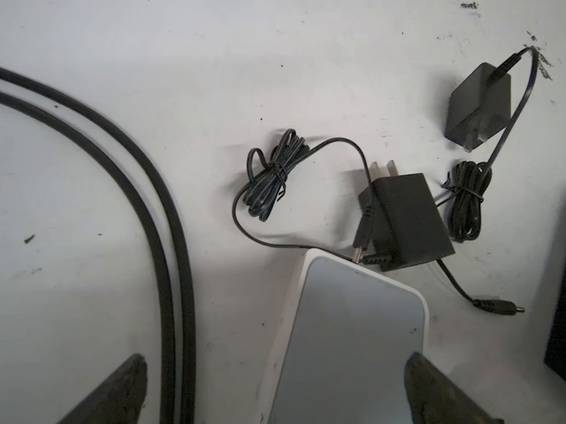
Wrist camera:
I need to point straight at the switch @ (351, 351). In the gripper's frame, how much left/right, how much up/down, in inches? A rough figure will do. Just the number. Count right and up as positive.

1, -1

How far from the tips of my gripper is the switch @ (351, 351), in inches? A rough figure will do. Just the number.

2

